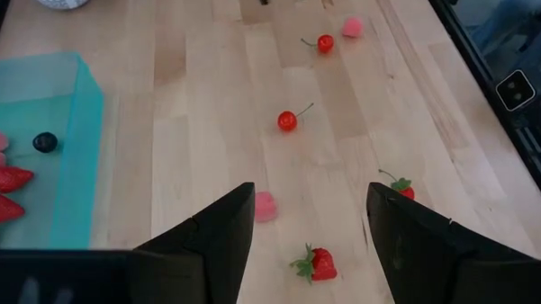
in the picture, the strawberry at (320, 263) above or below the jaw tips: below
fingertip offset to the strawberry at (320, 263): right by 2.4 centimeters / down by 15.6 centimeters / forward by 13.8 centimeters
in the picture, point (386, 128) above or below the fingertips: above
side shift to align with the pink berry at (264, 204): left by 3.5 centimeters
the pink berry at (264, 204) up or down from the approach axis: down
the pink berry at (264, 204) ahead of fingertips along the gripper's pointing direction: 18.3 centimeters
